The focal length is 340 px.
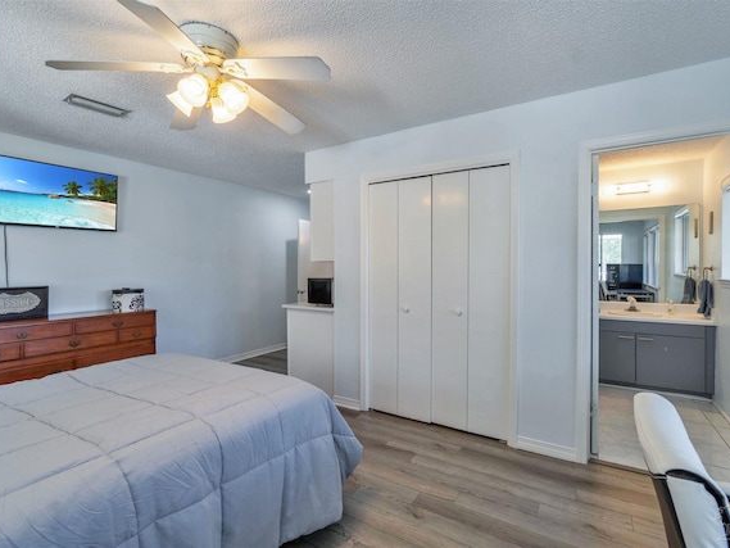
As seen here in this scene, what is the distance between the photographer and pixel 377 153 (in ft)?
10.1

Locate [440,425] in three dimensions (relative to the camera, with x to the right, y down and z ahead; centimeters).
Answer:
(64, 127, 281)

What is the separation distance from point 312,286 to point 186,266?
186 centimetres

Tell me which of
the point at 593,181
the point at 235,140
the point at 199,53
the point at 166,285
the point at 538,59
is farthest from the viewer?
the point at 166,285

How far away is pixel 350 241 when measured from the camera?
128 inches

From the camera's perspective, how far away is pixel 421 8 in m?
1.51

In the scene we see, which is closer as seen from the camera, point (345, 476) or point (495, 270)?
point (345, 476)

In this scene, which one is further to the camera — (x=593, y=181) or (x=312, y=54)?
(x=593, y=181)

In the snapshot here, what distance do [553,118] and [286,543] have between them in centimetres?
300

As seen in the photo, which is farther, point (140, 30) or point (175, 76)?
point (175, 76)

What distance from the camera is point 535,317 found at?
2378mm

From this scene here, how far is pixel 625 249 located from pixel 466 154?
2847 millimetres

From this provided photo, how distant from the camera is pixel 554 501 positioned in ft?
6.16

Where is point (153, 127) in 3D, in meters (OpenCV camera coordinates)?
(-1.77, -1.23, 2.90)

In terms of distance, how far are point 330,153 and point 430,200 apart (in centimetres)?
118

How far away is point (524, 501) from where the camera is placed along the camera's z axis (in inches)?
74.2

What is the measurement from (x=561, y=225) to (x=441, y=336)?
122 cm

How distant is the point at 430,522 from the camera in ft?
5.73

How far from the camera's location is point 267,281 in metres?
5.39

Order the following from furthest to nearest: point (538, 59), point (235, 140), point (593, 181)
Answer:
1. point (235, 140)
2. point (593, 181)
3. point (538, 59)

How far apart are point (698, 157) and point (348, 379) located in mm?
4243

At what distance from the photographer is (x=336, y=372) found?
3.33m

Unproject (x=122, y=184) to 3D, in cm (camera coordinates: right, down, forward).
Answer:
(-263, -98, 377)
